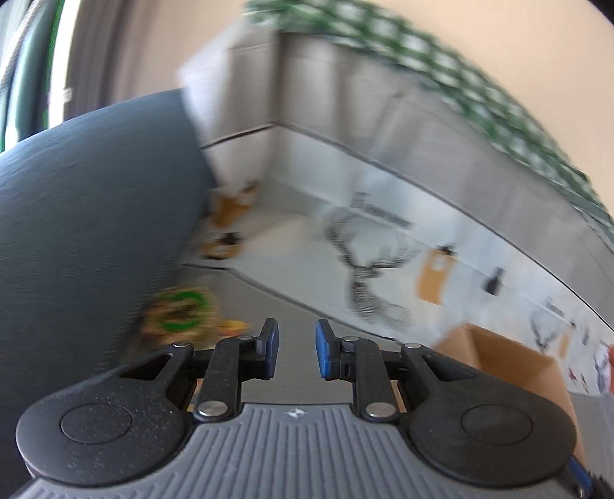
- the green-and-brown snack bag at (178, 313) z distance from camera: 262 mm.
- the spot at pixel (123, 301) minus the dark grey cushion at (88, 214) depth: 49 mm.
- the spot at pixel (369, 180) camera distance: 460 mm.
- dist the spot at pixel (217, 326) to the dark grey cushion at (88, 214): 172 mm.
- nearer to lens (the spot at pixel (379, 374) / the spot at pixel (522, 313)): The spot at pixel (379, 374).
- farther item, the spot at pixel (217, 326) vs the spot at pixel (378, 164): The spot at pixel (378, 164).
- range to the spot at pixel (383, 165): 451 mm.
